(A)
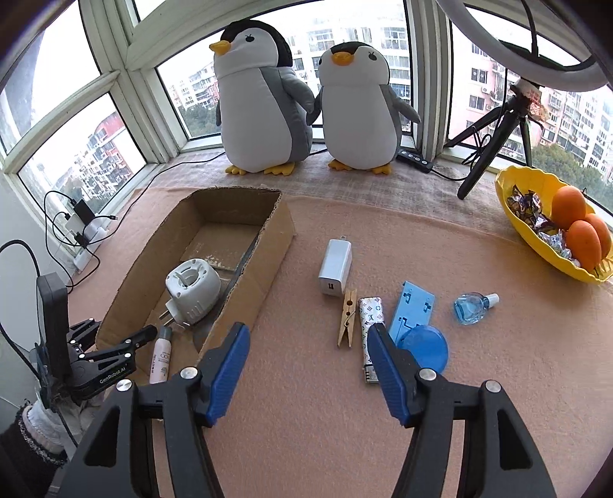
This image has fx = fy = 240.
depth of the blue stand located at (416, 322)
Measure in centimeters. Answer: roughly 19.9 centimeters
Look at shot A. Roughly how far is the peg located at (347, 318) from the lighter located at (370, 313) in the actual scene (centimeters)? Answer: roughly 2.3 centimeters
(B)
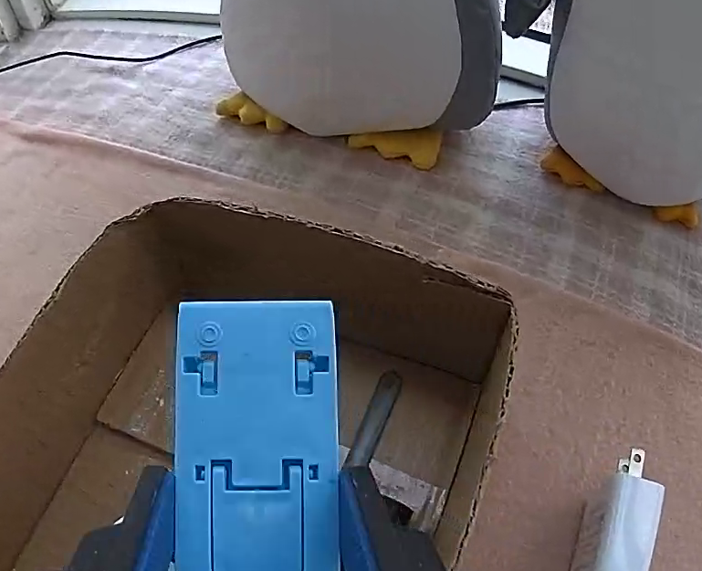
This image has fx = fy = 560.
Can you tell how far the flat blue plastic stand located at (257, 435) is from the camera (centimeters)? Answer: roughly 11.1 centimeters
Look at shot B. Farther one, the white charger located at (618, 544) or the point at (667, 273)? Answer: the point at (667, 273)
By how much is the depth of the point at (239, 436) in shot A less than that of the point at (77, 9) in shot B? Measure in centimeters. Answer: 32.4 centimeters
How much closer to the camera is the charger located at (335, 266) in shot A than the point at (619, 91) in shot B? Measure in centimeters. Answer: 4.2 centimeters
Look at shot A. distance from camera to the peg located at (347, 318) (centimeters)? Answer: roughly 21.3 centimeters
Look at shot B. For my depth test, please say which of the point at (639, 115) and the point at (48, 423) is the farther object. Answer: the point at (639, 115)
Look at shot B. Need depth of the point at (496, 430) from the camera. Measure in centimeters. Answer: roughly 16.1 centimeters
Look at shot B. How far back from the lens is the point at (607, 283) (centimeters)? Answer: roughly 27.9 centimeters
